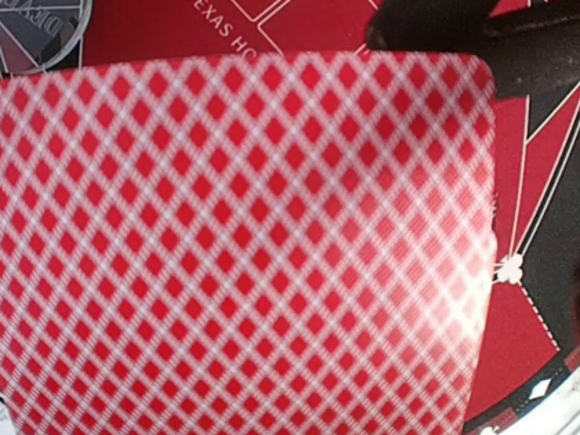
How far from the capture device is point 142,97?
44mm

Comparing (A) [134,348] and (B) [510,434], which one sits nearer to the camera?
(A) [134,348]

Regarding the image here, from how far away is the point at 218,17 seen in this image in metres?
0.175

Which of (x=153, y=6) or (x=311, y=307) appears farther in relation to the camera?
(x=153, y=6)

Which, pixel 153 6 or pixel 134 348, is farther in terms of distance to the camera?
pixel 153 6

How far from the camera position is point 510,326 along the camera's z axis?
227 mm

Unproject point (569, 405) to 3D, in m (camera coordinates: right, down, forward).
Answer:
(0.185, 0.123, 0.254)

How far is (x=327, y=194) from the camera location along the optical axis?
49mm

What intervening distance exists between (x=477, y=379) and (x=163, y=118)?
0.240 metres

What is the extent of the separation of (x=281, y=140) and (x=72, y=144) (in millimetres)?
22

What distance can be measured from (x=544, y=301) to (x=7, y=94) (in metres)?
0.258

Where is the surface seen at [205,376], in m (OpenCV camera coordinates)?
(-0.010, 0.019, 0.053)

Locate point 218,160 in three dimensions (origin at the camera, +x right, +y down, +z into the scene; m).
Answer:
(-0.007, -0.006, 0.047)

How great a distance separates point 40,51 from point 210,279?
16.1 centimetres

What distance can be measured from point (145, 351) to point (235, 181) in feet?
0.074

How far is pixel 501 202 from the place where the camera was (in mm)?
210

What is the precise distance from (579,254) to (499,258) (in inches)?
2.25

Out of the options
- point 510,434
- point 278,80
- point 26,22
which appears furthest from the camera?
point 510,434

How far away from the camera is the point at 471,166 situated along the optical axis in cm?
5.0

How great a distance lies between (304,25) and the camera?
180 mm

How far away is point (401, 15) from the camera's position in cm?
5.2

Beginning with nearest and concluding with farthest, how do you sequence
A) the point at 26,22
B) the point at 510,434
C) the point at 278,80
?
1. the point at 278,80
2. the point at 26,22
3. the point at 510,434

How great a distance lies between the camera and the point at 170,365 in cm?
5.2
